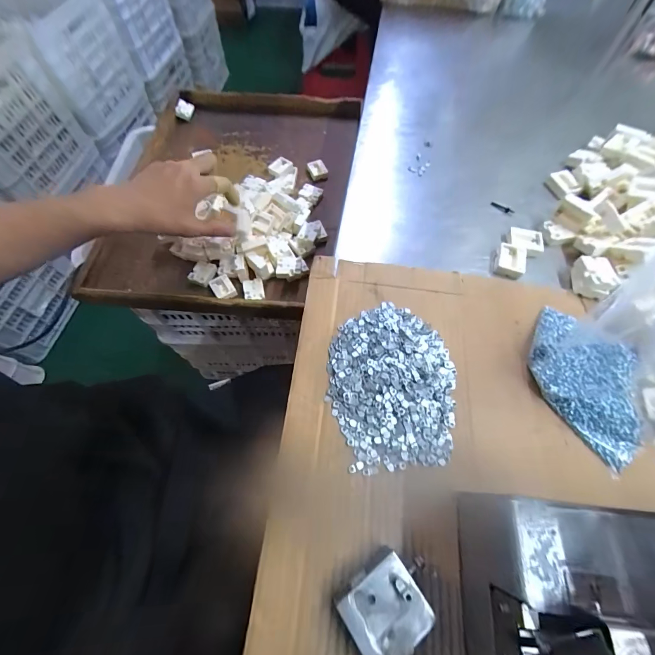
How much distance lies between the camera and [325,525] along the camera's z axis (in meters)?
0.25

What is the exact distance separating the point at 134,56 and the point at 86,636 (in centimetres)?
187.7

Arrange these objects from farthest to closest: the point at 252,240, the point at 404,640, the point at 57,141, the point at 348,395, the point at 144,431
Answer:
the point at 57,141, the point at 252,240, the point at 144,431, the point at 348,395, the point at 404,640

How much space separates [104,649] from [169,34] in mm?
2291

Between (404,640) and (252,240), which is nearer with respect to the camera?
(404,640)

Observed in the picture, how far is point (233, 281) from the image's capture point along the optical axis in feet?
1.57

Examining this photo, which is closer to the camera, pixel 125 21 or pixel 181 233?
pixel 181 233

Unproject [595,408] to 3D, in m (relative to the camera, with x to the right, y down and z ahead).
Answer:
(0.226, 0.067, 0.274)

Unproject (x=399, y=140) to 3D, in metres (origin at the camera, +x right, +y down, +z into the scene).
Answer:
(0.107, -0.276, 0.459)

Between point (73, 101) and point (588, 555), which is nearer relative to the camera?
point (588, 555)

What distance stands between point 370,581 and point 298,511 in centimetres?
6.7

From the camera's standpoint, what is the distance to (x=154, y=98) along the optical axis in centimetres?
140.5

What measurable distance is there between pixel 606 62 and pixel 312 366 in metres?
0.99

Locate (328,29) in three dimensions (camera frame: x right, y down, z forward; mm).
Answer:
(3, -1575, 1615)

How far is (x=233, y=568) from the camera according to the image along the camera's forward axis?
351 mm

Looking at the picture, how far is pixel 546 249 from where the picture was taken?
1.225 ft

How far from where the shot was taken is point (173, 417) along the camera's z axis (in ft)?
1.25

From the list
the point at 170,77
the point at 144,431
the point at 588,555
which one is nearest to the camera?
the point at 588,555

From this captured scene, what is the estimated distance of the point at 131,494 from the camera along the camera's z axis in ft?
1.16

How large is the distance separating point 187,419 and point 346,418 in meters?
0.22

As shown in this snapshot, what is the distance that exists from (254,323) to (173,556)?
1.389 feet

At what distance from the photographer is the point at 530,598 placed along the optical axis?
0.558 feet

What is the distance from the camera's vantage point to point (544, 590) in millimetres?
171
